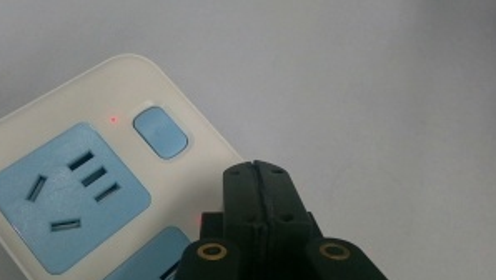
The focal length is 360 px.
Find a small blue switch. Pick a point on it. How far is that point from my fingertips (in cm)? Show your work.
Where the fingertips would meet: at (250, 194), depth ≈ 11.4 cm
Small blue switch: at (157, 127), depth ≈ 11.8 cm
Ahead = object depth - fingertip depth = 11.8 - 11.4 = 0.4 cm
Right of the fingertips ≈ -3.0 cm
Down from the fingertips ≈ -2.1 cm
Distance = √(ahead² + right² + down²) = √(0.4² + (-3.0)² + (-2.1)²) = 3.7 cm
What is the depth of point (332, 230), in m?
0.150
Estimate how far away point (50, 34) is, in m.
0.156
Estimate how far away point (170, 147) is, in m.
0.117
